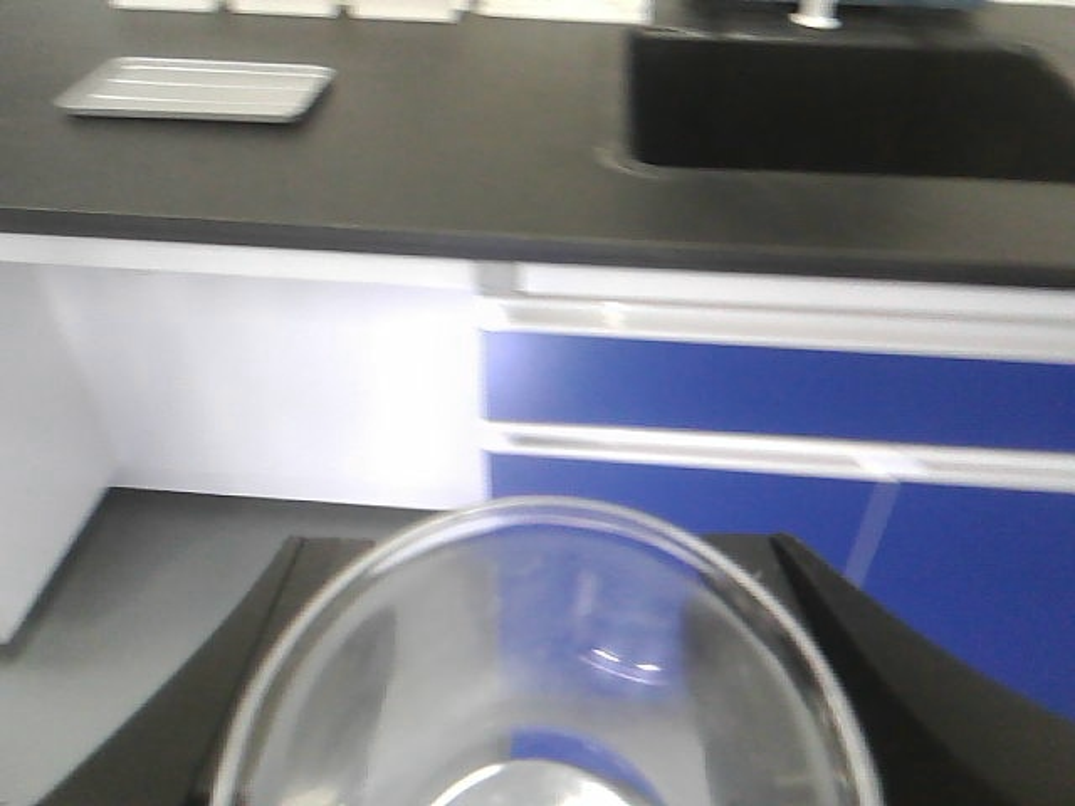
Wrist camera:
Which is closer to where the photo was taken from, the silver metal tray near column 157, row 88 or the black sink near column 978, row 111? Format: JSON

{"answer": "silver metal tray"}

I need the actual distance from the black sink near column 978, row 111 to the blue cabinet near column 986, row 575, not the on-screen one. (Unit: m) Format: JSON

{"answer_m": 0.583}

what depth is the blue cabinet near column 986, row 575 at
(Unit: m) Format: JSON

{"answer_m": 0.879}

